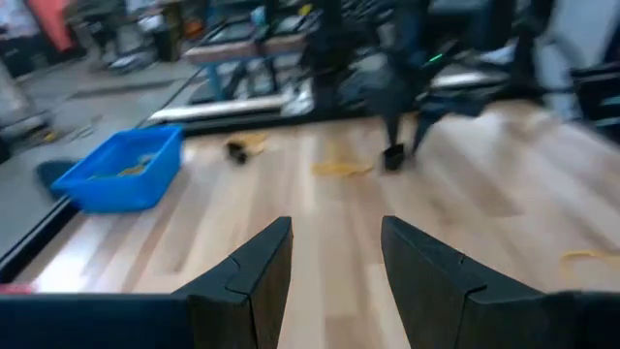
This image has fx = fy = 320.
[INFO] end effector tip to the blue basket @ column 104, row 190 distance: 377 mm
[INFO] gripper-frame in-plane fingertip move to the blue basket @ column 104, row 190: 265 mm to the left and 89 mm down
